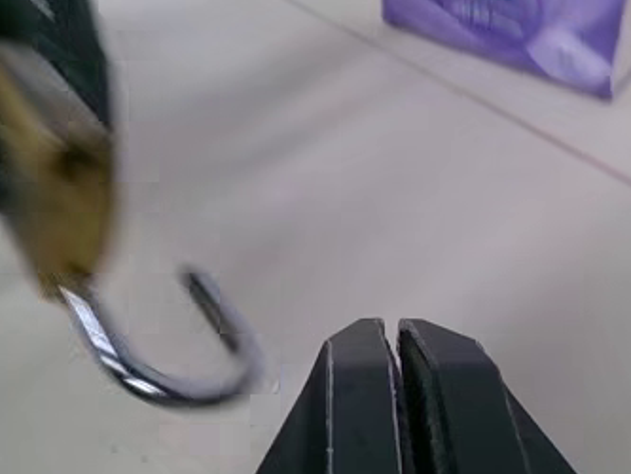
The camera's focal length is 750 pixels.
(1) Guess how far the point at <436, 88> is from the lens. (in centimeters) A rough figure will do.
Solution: 33 cm
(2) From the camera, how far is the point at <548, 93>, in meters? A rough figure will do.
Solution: 0.31 m
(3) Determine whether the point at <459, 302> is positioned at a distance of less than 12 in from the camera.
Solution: yep
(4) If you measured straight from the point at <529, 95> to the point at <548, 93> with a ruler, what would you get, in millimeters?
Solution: 8 mm
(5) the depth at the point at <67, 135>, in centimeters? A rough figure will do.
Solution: 9 cm
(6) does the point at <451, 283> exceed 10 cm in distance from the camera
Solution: yep
